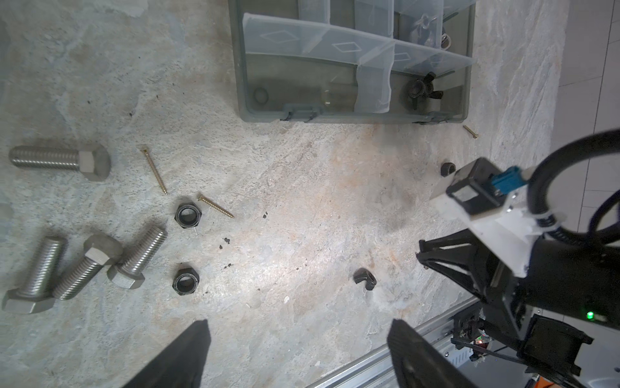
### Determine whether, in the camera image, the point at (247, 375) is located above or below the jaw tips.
below

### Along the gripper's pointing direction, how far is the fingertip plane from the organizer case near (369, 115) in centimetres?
17.9

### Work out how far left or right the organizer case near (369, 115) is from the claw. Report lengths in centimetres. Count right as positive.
7.6

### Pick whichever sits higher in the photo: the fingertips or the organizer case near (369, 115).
the organizer case near (369, 115)

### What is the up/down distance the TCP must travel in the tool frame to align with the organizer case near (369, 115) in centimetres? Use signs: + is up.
6.5

